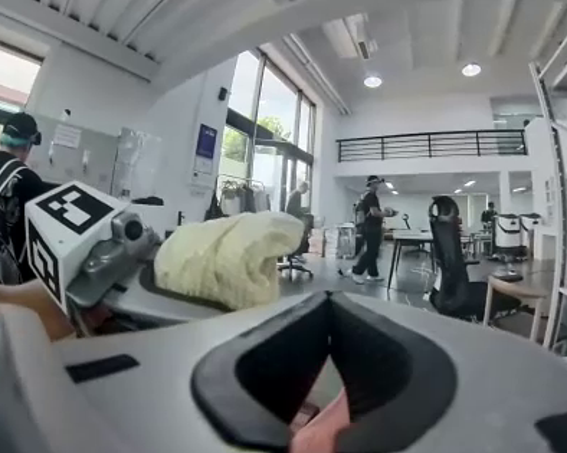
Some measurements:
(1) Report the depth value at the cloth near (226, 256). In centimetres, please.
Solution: 15.0 cm
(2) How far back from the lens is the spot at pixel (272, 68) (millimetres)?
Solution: 4367 mm
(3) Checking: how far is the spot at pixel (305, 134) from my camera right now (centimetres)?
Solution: 595.1 cm
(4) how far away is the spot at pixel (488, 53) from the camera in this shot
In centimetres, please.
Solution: 339.3 cm
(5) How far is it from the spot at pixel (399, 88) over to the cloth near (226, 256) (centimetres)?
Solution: 781.7 cm
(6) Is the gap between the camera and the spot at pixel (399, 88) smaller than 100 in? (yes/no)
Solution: no
